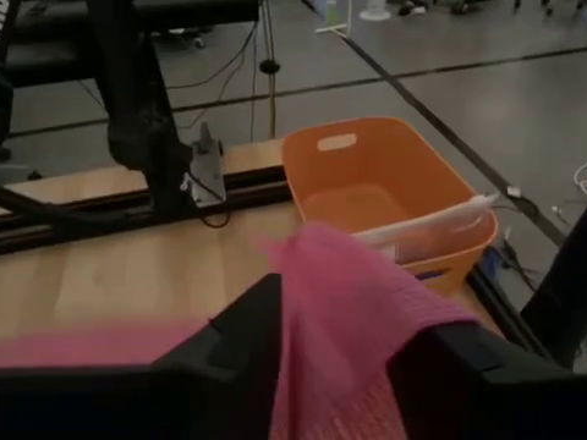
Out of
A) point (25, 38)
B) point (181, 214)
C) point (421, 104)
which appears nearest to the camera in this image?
point (181, 214)

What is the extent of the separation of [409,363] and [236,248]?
1.608 feet

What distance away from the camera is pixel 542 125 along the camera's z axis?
2.295 m

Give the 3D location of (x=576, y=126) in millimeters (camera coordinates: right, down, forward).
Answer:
(1626, -536, 2264)

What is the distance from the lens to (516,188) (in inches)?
74.76

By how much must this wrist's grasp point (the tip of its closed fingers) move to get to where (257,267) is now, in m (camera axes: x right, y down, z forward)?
(-0.058, 0.045, 0.425)

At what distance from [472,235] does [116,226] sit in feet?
1.595

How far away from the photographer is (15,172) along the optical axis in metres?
2.060

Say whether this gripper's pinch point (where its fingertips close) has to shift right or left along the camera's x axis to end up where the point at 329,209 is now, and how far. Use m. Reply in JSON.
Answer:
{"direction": "right", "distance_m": 0.045}

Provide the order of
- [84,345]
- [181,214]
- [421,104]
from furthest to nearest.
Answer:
[421,104] > [181,214] > [84,345]

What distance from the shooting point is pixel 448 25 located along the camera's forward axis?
11.623 feet

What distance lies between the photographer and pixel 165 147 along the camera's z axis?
0.529 meters

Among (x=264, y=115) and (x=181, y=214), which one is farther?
(x=264, y=115)

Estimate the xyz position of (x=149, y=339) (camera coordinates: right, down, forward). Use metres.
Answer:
(-0.167, 0.139, 0.456)

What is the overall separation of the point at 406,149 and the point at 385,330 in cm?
50.2

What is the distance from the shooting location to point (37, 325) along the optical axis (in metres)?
0.481

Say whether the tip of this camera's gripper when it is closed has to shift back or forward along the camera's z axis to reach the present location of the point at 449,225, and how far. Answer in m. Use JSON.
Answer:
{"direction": "forward", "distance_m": 0.271}

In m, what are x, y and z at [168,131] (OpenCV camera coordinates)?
(-0.168, -0.118, 0.529)

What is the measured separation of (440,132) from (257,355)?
2.447 meters

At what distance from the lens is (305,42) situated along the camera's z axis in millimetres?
3448

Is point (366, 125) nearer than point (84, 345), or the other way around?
point (84, 345)

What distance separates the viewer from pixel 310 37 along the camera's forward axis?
11.527ft

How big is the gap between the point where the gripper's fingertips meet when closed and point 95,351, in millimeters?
433

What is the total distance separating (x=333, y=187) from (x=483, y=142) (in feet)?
6.228

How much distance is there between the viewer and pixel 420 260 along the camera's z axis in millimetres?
392

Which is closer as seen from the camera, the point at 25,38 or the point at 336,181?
the point at 336,181

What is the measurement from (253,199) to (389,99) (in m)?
2.236
